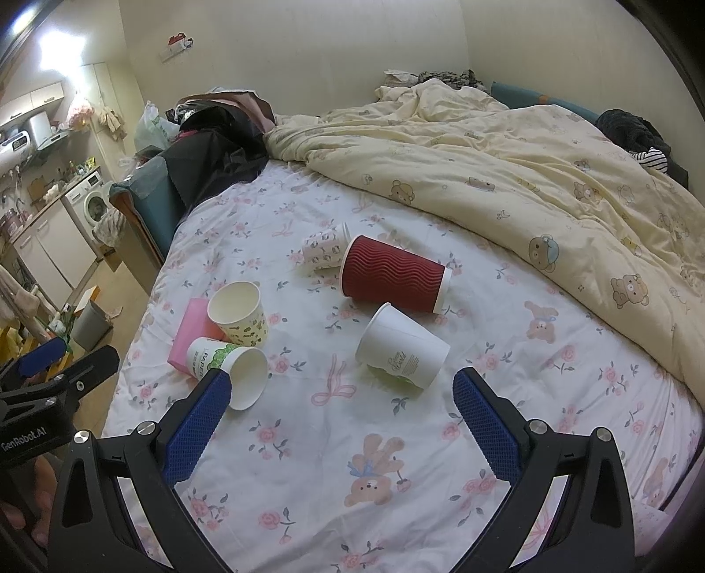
Q1. Someone wants to drag the pink box at x=194, y=329 to the red ribbed cup at x=395, y=275. Do they drag it right or left in the picture?
A1. right

Q2. Thinking about the small patterned cup at x=324, y=249, would the white cup at x=403, y=347 need to go farther away from the camera or closer to the camera to end up in the same spot?
A2. farther

Q3. Is the white cup at x=403, y=347 less than 3.7 cm wide from edge to edge?
A3. no

Q4. In this photo, with respect to the yellow-patterned cup at x=240, y=313, does the red ribbed cup at x=395, y=275 appear left or right?
A4. right

Q5. The white cup at x=403, y=347 is where the yellow-patterned cup at x=240, y=313 has to end up. Which way does it move, left or right?
A5. right

Q6. The small patterned cup at x=324, y=249 is the destination. Which way should the pink box at x=194, y=329 be pushed: left or right?
A6. right

